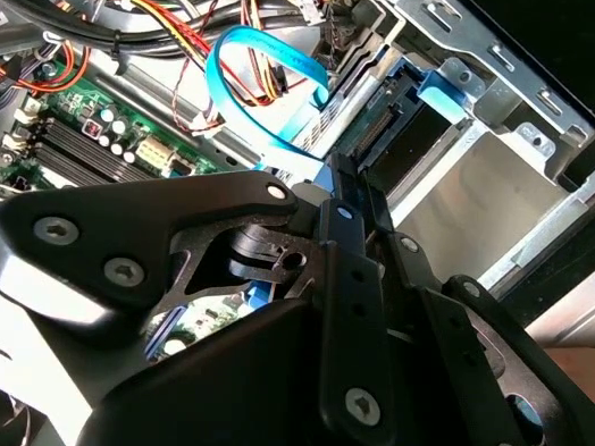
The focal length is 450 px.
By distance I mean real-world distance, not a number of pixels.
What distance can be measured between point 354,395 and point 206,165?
26.9 centimetres

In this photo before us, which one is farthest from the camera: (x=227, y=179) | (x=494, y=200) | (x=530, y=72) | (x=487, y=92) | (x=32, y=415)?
(x=32, y=415)

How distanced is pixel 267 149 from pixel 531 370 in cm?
9.8

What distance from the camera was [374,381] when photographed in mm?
70

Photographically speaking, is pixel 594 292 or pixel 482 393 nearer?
pixel 482 393

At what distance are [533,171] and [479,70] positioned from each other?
77mm

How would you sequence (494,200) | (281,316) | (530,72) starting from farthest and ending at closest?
(494,200) > (530,72) > (281,316)

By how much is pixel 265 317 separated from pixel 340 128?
100 millimetres

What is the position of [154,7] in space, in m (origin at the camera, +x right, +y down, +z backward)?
(-0.070, -0.107, -0.223)

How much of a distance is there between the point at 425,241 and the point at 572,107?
14.5cm

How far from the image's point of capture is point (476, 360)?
0.08m

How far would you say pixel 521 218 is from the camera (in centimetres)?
17.8

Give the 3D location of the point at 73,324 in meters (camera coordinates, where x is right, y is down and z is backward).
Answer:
(-0.034, 0.015, -0.070)

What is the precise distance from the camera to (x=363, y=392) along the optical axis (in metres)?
0.07

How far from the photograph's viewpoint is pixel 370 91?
159 mm

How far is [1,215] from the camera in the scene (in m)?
0.07

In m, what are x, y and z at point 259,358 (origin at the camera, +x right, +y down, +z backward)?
(-0.006, 0.022, -0.075)

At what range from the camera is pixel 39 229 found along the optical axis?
72 mm

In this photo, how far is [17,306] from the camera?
0.232 feet

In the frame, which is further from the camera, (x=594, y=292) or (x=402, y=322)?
(x=594, y=292)

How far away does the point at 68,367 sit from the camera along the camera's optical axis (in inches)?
2.67

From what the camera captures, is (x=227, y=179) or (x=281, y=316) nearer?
(x=281, y=316)

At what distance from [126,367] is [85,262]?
0.057 feet
